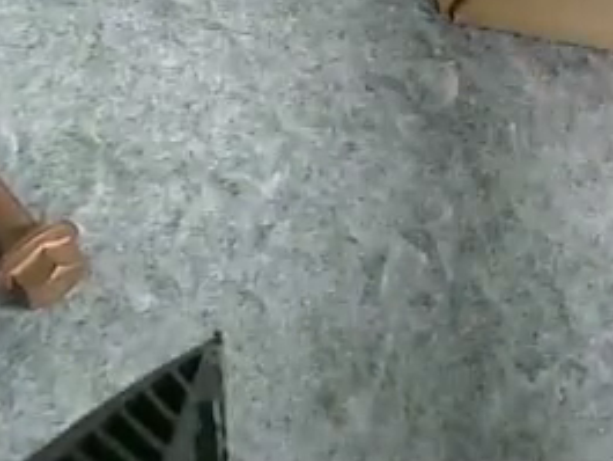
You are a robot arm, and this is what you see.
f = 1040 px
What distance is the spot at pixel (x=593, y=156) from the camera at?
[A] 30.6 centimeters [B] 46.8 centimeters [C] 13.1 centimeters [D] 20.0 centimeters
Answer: A
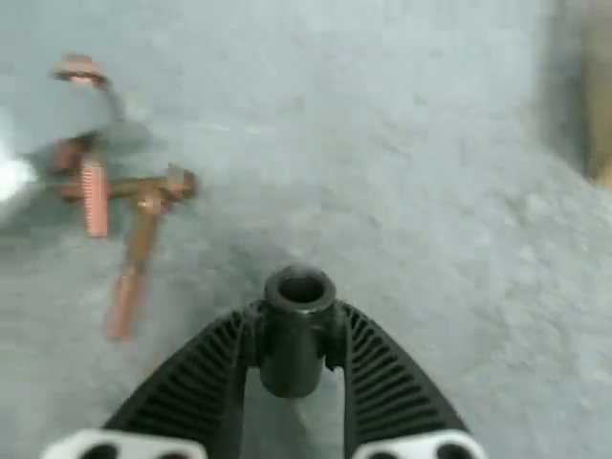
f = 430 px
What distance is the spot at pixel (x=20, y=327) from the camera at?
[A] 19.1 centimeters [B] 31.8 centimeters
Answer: A
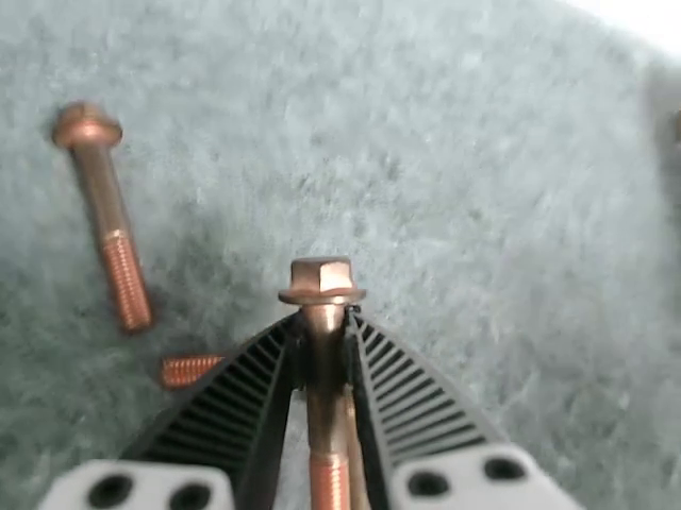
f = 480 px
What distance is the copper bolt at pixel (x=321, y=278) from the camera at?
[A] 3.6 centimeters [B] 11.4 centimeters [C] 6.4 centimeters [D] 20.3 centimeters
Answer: B
